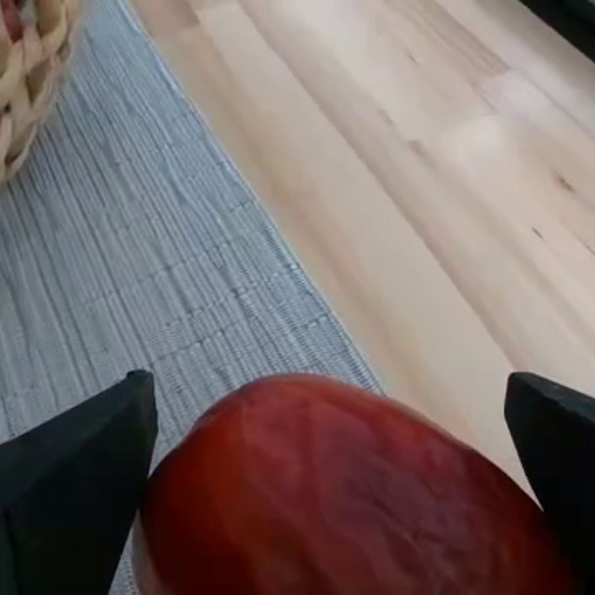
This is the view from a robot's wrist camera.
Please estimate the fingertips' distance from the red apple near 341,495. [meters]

0.032 m

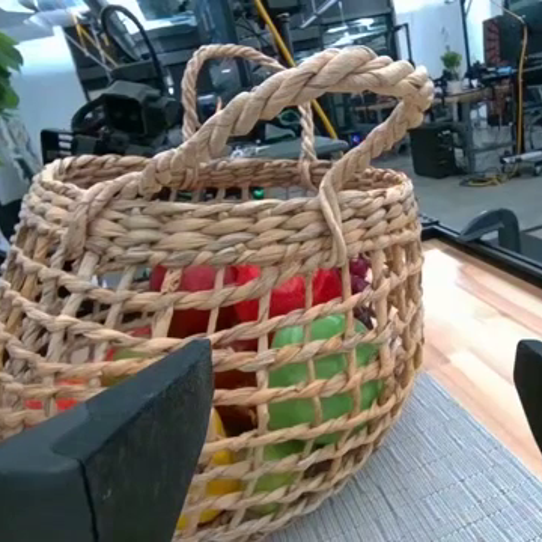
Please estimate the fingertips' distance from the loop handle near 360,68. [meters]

0.088 m

